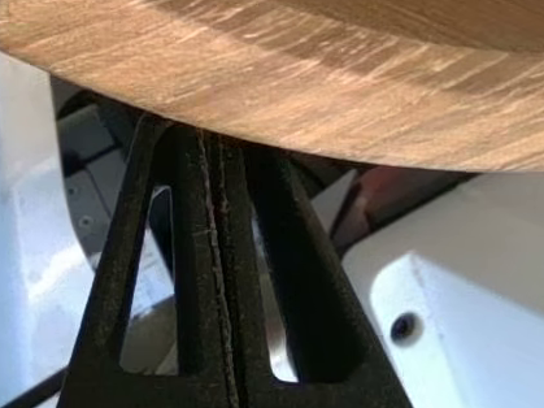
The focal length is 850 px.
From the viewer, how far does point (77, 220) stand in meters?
0.523

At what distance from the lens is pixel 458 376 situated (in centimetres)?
28.7

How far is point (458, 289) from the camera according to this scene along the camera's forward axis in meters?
0.257

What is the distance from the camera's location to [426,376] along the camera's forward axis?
286 mm

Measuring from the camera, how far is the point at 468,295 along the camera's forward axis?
255mm

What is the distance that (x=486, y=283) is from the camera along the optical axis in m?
0.247

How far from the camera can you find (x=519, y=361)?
251 millimetres

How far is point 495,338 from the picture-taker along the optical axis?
25.4cm
